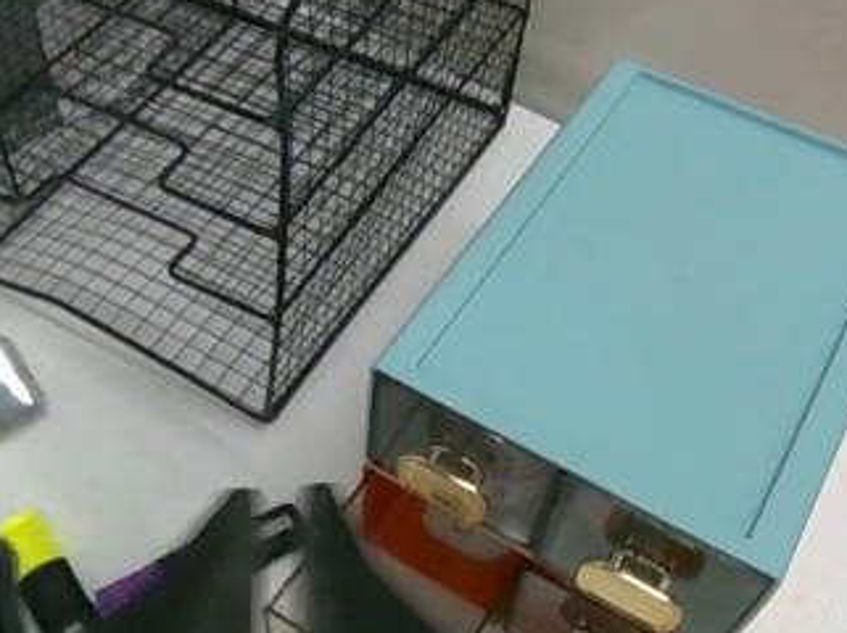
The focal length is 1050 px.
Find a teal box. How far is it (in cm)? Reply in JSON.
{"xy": [621, 386], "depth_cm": 39.2}
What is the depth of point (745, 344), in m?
0.405
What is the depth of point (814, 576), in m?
0.506
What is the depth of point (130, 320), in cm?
59.7
